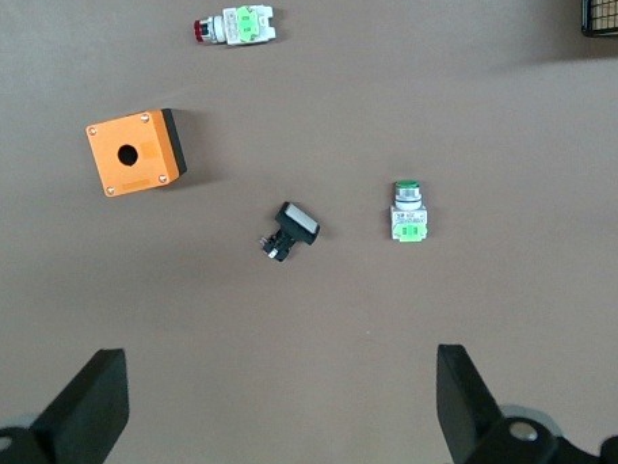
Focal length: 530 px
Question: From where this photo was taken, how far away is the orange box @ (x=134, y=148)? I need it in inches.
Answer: 21.2 inches

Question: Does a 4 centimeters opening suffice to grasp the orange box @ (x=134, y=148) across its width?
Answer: No

